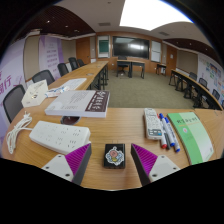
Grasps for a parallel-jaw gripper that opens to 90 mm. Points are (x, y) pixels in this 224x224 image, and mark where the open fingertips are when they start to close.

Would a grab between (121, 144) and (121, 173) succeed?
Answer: Yes

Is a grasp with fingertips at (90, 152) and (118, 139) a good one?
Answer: No

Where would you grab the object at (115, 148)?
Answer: [[100, 157], [129, 157]]

